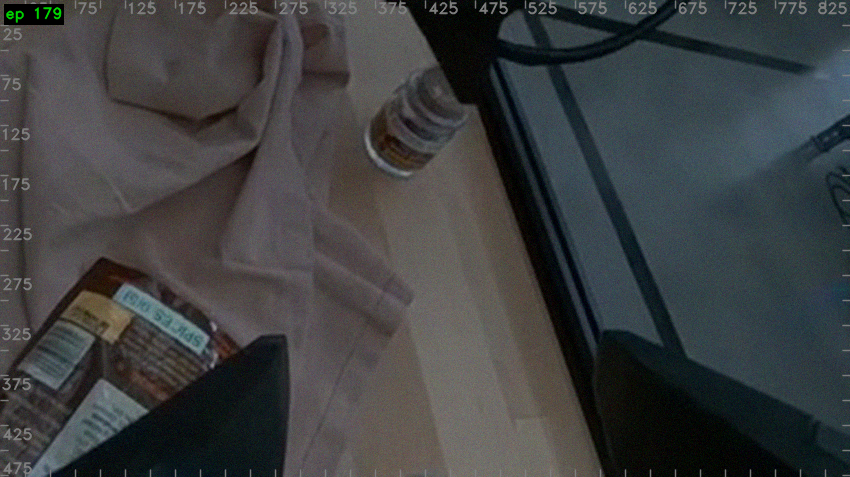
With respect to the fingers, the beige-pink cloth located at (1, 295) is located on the left.
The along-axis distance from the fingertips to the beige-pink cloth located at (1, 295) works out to 161 mm.
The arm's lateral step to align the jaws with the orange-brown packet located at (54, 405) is 128 mm to the left.
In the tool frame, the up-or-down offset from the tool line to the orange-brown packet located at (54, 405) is 92 mm down.
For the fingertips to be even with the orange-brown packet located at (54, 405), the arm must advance 130 mm.
